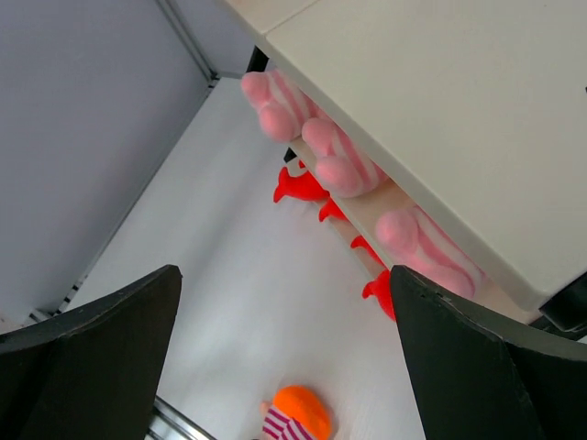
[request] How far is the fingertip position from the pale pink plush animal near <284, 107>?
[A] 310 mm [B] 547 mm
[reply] A
